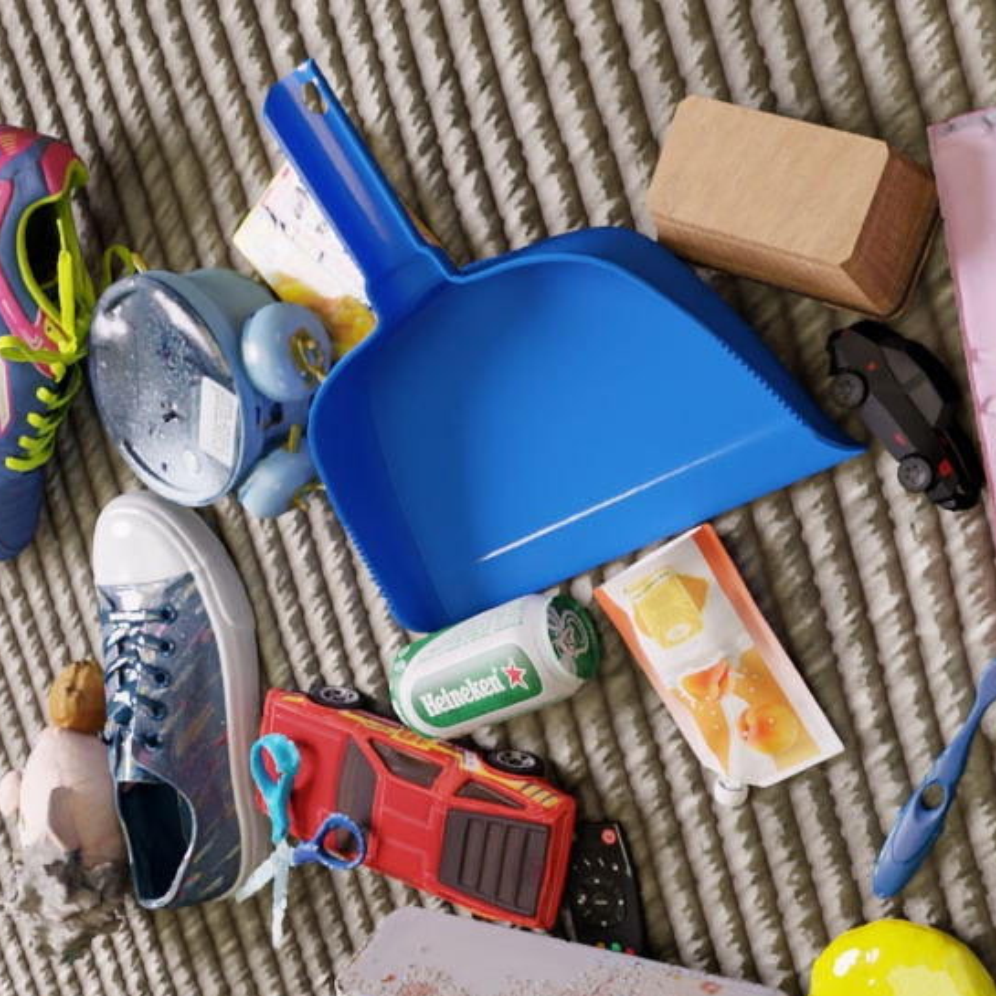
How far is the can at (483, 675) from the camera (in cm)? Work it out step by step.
Edges: (391, 702), (597, 629)
Physical size across the line of sight: about 10.7 cm
Size in the image = sqrt((597 - 391)^2 + (702 - 629)^2) = 219 px
Focal length: about 1680 px
Depth = focal length * physical size / size in the image = 1680 * 10.7 / 219 = 82.1 cm
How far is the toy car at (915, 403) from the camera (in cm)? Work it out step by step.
Edges: (838, 330), (977, 502)
Physical size across the line of sight: about 9.1 cm
Size in the image = sqrt((977 - 838)^2 + (502 - 330)^2) = 221 px
Depth = focal length * physical size / size in the image = 1680 * 9.1 / 221 = 69.2 cm
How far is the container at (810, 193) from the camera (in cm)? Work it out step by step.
Edges: (657, 161), (929, 245)
Physical size across the line of sight: about 11.5 cm
Size in the image = sqrt((929 - 657)^2 + (245 - 161)^2) = 285 px
Depth = focal length * physical size / size in the image = 1680 * 11.5 / 285 = 67.8 cm
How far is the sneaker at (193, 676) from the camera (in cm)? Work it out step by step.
Edges: (161, 497), (188, 907)
Physical size across the line of sight: about 22.4 cm
Size in the image = sqrt((188 - 161)^2 + (907 - 497)^2) = 411 px
Depth = focal length * physical size / size in the image = 1680 * 22.4 / 411 = 91.6 cm
